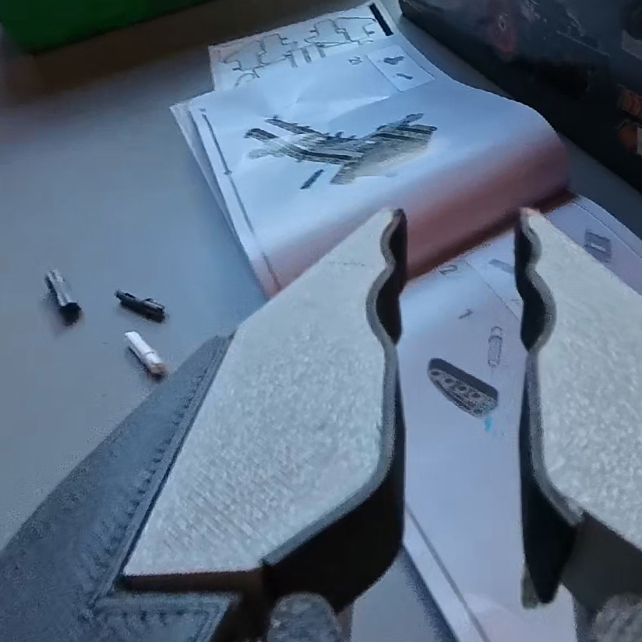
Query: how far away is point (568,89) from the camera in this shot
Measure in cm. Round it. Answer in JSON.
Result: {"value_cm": 24}
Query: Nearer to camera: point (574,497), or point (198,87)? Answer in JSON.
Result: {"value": "point (574,497)"}
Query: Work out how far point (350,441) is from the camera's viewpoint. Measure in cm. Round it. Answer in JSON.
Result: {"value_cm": 8}
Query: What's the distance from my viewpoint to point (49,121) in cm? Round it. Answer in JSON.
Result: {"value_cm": 39}
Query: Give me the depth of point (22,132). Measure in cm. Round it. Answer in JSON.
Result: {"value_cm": 39}
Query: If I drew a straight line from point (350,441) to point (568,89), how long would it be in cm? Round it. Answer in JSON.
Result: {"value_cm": 22}
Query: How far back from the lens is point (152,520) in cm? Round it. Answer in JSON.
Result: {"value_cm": 8}
